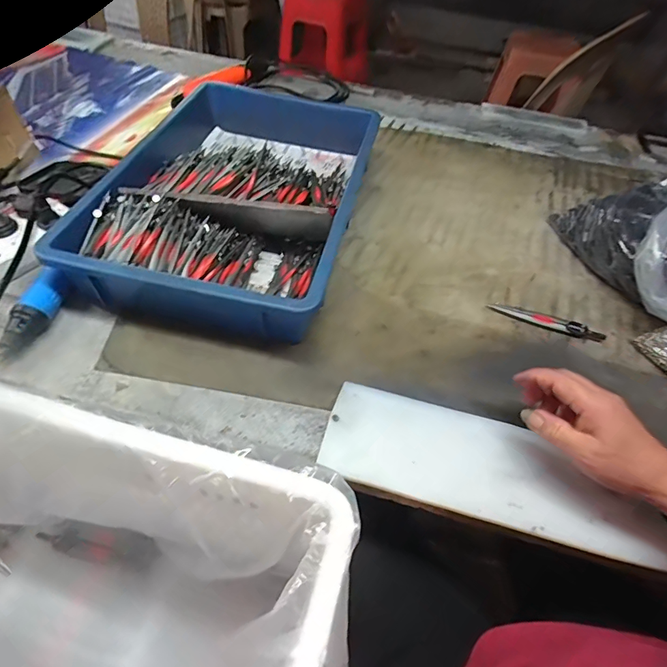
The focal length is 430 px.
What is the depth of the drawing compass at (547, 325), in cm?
49.9
